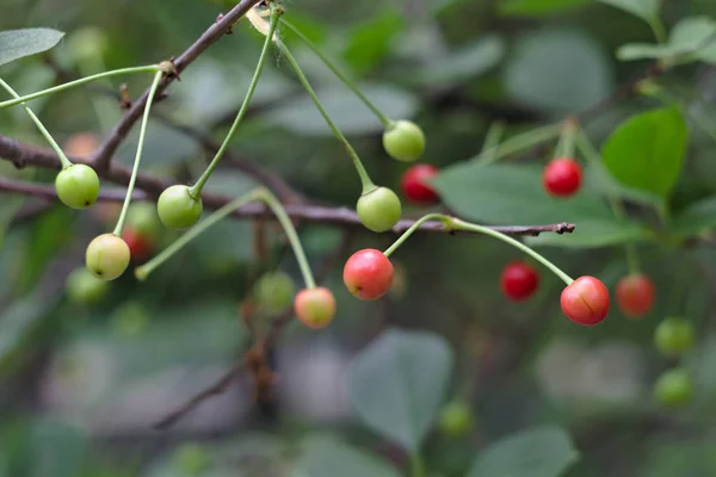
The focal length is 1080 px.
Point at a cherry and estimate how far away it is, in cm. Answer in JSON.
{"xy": [368, 274], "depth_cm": 20.7}
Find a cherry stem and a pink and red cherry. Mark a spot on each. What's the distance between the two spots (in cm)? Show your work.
Cherry stem: at (139, 153), depth ≈ 20.5 cm
Pink and red cherry: at (585, 301), depth ≈ 20.3 cm
Gap in the image plane ≈ 8.8 cm
Depth gap = 20.5 - 20.3 = 0.2 cm
Straight-line distance = √(gap in the image plane² + depth gap²) = √(8.8² + 0.2²) = 8.8 cm
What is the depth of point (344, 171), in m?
0.40
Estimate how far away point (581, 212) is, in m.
0.28
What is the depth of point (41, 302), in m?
0.41
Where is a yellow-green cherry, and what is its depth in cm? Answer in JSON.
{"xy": [178, 208], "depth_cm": 20.5}
